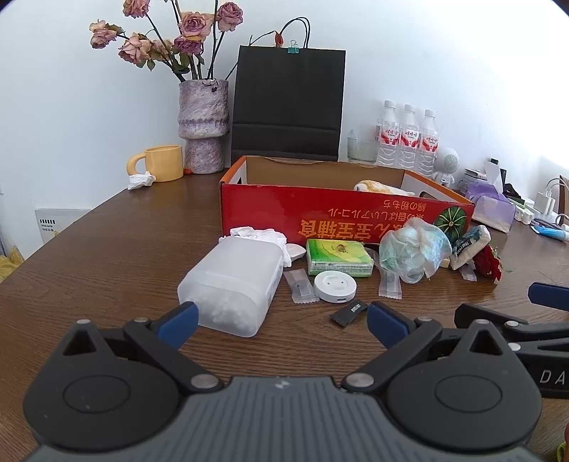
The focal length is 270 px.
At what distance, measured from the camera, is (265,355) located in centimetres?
17.8

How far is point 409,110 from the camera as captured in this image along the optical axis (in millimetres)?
614

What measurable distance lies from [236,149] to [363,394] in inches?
24.39

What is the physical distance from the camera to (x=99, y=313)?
0.629 ft

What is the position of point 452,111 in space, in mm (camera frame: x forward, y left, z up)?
(624, -518, 391)

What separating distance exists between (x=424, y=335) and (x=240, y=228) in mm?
230

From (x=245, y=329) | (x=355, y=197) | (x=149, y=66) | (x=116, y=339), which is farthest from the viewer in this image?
(x=149, y=66)

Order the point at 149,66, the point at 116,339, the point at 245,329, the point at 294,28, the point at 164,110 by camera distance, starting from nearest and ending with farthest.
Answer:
the point at 116,339, the point at 245,329, the point at 149,66, the point at 294,28, the point at 164,110

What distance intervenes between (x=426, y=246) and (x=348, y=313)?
0.370ft

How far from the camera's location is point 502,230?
42.5 centimetres

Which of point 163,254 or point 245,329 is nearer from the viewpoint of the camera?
point 245,329

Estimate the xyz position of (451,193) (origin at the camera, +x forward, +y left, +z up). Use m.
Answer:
(0.345, -0.258, 0.069)

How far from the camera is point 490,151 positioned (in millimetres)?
665

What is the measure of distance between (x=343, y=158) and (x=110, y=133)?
748 mm

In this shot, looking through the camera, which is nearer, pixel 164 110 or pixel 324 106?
pixel 324 106

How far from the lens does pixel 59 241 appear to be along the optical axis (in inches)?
11.66

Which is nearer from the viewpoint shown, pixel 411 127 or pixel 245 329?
pixel 245 329

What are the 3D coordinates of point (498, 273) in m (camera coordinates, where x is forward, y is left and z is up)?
(0.255, -0.274, -0.045)

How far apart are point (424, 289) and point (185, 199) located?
41.4 cm

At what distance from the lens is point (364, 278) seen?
0.879 feet

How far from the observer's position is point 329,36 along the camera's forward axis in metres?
0.559

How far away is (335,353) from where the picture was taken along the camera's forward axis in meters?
0.182
